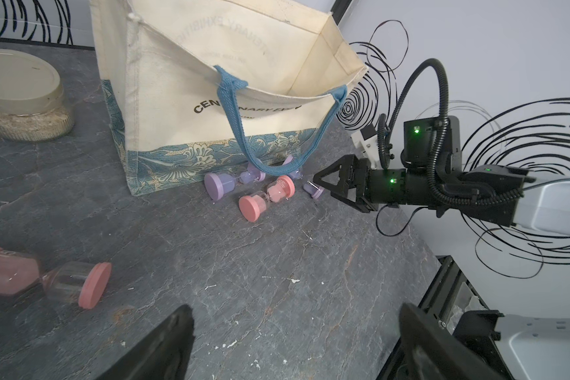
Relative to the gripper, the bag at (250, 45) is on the left.
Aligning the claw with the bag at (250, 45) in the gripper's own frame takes 7.5 cm to the left and 11.7 cm up.
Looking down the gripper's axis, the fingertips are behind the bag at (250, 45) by 36.7 cm.
